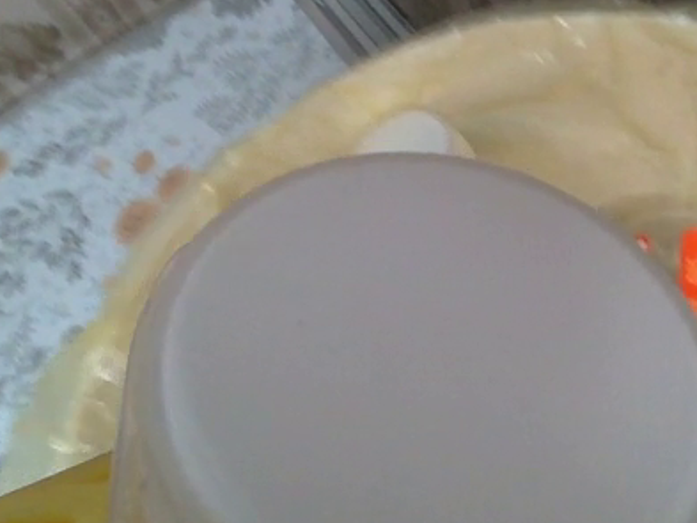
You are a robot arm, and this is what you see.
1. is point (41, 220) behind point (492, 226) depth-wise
yes
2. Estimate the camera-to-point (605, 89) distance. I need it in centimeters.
roughly 21.6 centimeters
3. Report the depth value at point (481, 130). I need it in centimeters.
roughly 23.4 centimeters
